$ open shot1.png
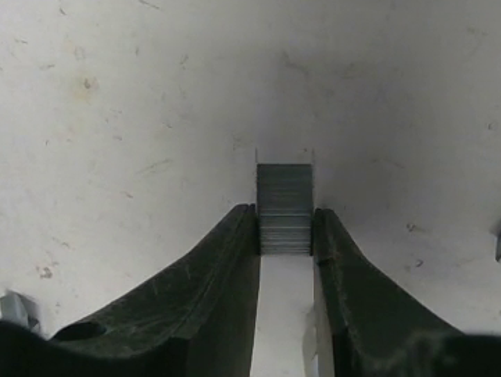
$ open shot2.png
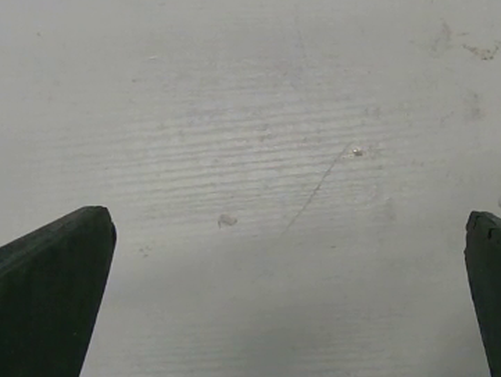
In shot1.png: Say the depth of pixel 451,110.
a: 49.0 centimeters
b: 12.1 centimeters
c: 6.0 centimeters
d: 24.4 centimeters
b: 12.1 centimeters
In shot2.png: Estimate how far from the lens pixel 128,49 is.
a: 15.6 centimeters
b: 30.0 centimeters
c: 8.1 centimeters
b: 30.0 centimeters
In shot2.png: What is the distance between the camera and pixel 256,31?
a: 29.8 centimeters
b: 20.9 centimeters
a: 29.8 centimeters
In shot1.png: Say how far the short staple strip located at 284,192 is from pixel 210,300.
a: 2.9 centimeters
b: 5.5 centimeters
b: 5.5 centimeters
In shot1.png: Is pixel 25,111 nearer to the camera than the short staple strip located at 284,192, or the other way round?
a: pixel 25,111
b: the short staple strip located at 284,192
b: the short staple strip located at 284,192
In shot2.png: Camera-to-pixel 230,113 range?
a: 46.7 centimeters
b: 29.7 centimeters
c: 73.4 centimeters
b: 29.7 centimeters
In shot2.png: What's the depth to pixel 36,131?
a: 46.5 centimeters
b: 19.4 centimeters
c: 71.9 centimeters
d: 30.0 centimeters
d: 30.0 centimeters
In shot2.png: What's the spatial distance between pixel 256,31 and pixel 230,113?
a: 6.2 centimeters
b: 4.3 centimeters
b: 4.3 centimeters
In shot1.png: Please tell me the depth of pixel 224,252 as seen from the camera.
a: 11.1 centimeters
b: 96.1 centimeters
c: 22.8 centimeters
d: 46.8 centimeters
a: 11.1 centimeters
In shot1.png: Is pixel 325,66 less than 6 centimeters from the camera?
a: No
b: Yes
a: No
